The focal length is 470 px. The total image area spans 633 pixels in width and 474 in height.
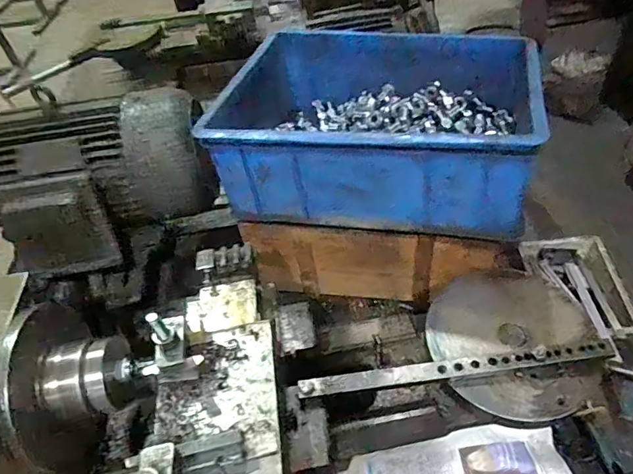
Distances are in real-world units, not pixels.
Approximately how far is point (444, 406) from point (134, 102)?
564 mm

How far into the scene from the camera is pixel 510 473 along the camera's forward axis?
52.3 cm

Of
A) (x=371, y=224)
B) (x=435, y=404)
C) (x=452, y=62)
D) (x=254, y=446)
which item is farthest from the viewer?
(x=452, y=62)

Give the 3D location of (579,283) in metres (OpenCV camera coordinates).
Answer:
(0.401, 0.071, 0.689)

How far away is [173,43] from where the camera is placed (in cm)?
122.5

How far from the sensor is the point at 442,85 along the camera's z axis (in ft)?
2.437

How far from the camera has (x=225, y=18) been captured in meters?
1.105

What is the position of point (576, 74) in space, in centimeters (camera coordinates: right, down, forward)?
(125.3, -78.4, 218.5)

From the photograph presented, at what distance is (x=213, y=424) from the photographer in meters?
0.437

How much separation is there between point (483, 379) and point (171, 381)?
31.3cm

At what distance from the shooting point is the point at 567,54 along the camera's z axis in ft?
7.288

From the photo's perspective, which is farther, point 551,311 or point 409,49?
point 409,49

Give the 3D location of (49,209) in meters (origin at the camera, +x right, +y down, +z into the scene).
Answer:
(-0.335, -0.035, 0.622)

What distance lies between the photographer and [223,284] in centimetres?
60.2

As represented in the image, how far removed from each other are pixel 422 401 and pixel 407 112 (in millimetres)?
372

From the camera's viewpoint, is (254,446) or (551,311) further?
(551,311)

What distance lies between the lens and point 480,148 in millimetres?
479

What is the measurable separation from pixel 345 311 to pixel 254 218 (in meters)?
0.215

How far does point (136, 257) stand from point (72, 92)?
0.908 m

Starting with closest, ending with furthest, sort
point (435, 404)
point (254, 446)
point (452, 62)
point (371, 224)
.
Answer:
point (254, 446) < point (435, 404) < point (371, 224) < point (452, 62)

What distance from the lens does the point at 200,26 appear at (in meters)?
1.192

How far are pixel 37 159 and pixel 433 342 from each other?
0.557m

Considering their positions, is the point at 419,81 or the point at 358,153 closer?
the point at 358,153
